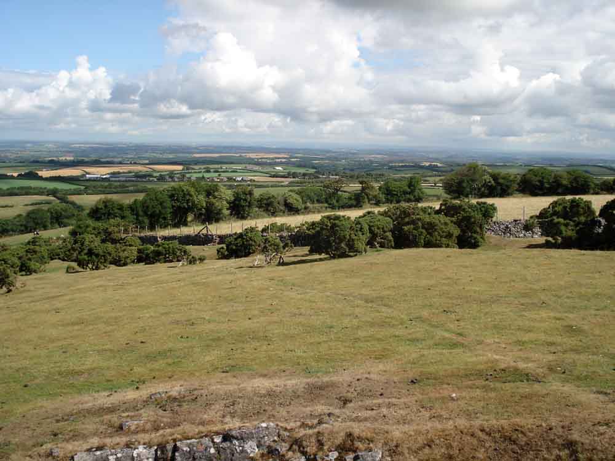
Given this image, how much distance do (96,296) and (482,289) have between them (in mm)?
33527

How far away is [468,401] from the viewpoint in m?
19.0

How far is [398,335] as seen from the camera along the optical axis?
28.4m

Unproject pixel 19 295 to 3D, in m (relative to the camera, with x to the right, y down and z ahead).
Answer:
(-28.83, 6.55, 48.88)

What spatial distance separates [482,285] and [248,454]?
87.9 feet

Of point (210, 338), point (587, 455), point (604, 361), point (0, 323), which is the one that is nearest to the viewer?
point (587, 455)

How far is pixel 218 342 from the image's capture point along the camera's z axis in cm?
2944

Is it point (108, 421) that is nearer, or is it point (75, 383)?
point (108, 421)

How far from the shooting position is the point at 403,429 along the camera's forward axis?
17.1m

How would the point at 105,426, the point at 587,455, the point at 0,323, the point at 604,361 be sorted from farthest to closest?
the point at 0,323, the point at 604,361, the point at 105,426, the point at 587,455

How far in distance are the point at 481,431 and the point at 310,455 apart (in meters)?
5.94

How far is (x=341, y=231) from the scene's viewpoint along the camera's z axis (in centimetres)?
5603

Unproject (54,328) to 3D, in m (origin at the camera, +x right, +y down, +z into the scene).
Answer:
(-18.28, 7.09, 35.28)

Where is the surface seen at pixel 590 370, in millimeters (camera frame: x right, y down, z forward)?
(12449, 6177, 21469)

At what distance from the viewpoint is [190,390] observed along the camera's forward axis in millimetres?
22188

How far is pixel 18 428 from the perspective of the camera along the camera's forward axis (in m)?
19.3

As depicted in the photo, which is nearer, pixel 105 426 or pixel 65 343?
pixel 105 426

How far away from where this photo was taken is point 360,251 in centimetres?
5772

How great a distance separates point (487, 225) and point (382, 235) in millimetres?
23426

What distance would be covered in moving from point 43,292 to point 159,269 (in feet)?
48.4

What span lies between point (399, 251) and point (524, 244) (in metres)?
20.3

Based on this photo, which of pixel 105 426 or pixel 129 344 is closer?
pixel 105 426

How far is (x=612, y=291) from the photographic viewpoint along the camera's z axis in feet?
112
